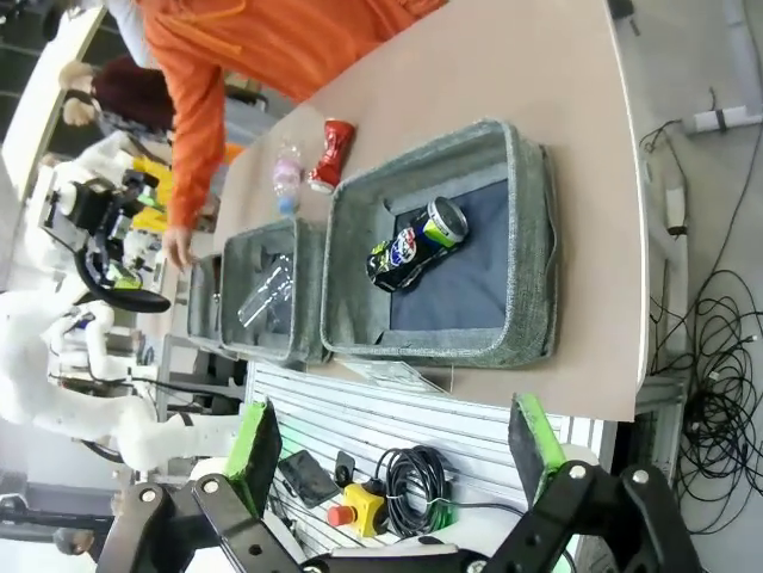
Q: What is the longest measurement of the black can at pixel [438, 229] (millimetres)? Format: JSON
A: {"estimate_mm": 137}
Q: How wide is the black can at pixel [438, 229], so I know how far to open the claw (millimetres)? Format: JSON
A: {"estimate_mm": 50}
Q: Say the depth of the red can at pixel [324, 178]. Measure in millimetres. Format: JSON
A: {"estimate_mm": 722}
